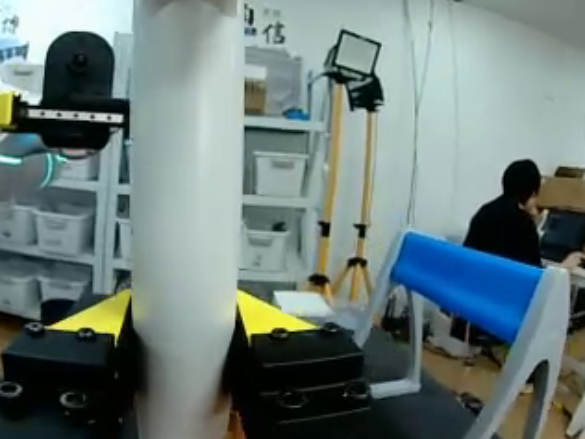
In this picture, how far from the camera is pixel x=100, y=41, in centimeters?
29.7 cm
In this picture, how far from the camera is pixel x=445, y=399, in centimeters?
55.8 cm
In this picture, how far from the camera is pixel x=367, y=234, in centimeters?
277.1 cm
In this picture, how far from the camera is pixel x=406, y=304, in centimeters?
289.8 cm
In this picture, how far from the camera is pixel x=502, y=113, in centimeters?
300.3 cm
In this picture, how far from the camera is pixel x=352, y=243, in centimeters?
270.9 cm
